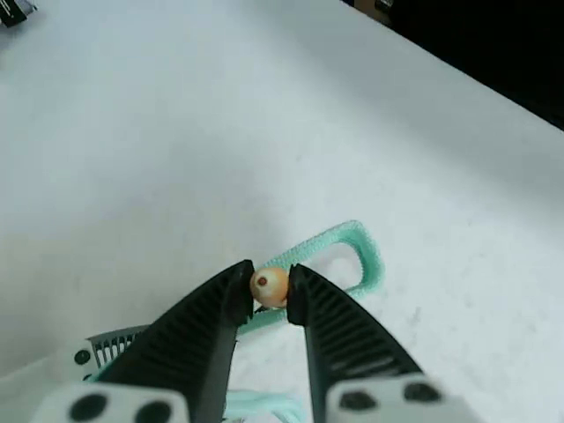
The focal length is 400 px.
Give the depth of pixel (x=204, y=25) relative to the camera. about 42.2 cm
How far apart, point to point, are the orange pen at (x=269, y=287) and pixel (x=31, y=188)? about 33.3 cm
Which of the orange pen at (x=269, y=287) and pixel (x=138, y=144) is at the greater distance from the camera? pixel (x=138, y=144)
Work out how far pixel (x=110, y=110) is from the camera's viewpoint. about 39.0 cm
How far from the camera would you say pixel (x=31, y=188) is? about 36.4 cm
Depth to pixel (x=99, y=155), please. about 37.4 cm
